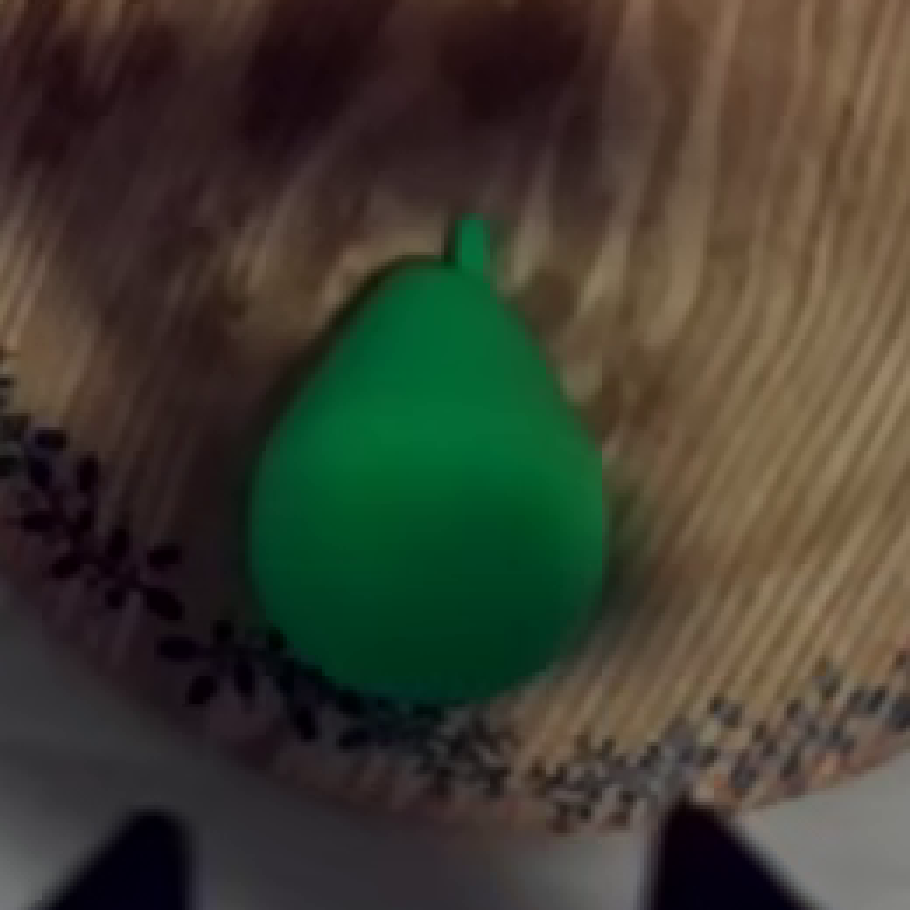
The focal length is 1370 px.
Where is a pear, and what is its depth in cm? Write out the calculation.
Position in the image: (432, 502)
Edges: (333, 338), (510, 692)
Size in pixels = sqrt((510 - 333)^2 + (692 - 338)^2) = 396 px
Actual size ≈ 6.9 cm
Distance from the camera = focal length * actual size / size in pixels = 1370 * 6.9 / 396 = 23.9 cm
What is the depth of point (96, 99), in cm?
25.7
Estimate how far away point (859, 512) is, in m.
0.272
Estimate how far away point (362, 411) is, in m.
0.222
